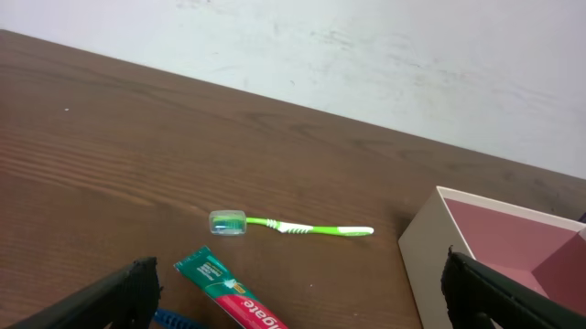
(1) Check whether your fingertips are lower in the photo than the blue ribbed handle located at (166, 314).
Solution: Nope
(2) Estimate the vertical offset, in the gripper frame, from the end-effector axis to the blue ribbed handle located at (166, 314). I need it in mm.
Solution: down: 129
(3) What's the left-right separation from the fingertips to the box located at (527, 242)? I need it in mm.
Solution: right: 276
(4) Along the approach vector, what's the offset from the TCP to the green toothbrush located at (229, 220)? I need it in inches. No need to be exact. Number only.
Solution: 7
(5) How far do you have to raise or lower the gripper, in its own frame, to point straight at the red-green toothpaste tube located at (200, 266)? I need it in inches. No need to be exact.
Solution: down: 5
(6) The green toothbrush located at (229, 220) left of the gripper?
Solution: Yep
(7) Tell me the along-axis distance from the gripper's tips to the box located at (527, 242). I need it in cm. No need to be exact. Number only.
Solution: 20
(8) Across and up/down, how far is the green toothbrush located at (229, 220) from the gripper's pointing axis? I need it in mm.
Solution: left: 68, down: 114
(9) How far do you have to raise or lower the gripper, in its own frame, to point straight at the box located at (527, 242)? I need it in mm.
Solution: down: 164
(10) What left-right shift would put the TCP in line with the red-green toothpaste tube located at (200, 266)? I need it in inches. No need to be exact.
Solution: left: 3
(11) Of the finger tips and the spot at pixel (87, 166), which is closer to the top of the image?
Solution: The spot at pixel (87, 166)
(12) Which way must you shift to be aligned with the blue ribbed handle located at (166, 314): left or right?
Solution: left
